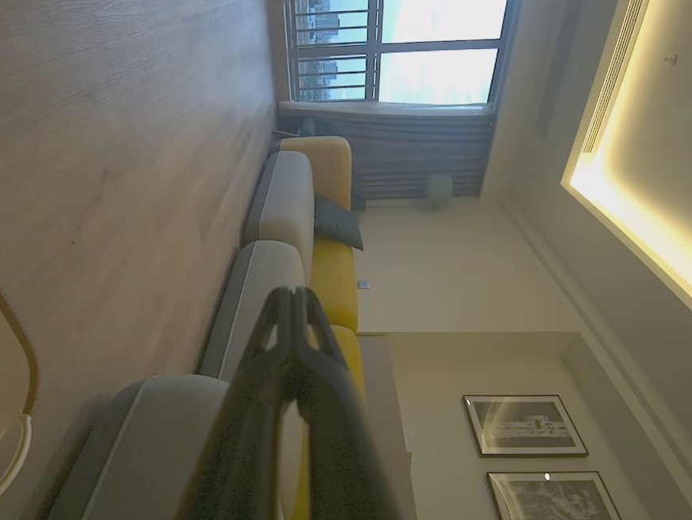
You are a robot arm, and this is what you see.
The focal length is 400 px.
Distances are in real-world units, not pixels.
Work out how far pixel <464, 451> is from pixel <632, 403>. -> Approximately 1.07 m
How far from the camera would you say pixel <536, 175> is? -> Approximately 4.01 m
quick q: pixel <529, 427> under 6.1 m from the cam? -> Yes
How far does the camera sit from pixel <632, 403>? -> Approximately 2.57 m
